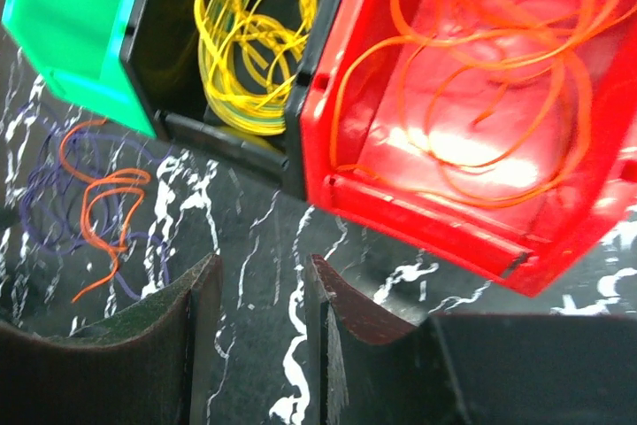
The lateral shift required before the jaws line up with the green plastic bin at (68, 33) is 154 mm to the left.
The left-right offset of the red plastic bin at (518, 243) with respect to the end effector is 113 mm to the right.
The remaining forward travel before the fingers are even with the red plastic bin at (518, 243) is 15 mm.
